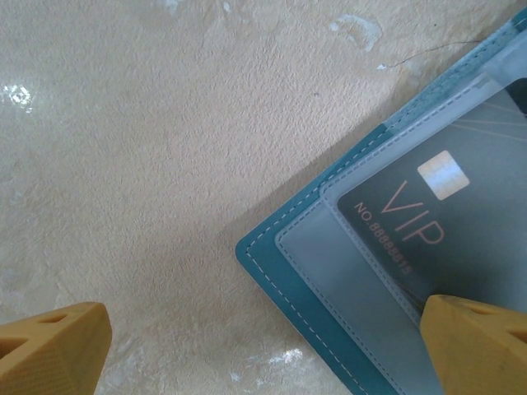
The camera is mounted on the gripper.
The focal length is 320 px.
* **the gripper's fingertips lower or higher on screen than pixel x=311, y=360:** higher
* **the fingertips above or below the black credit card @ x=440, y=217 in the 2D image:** below
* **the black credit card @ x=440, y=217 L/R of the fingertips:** right
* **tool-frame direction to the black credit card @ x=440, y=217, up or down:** up
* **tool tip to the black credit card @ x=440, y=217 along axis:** 0.9 centimetres
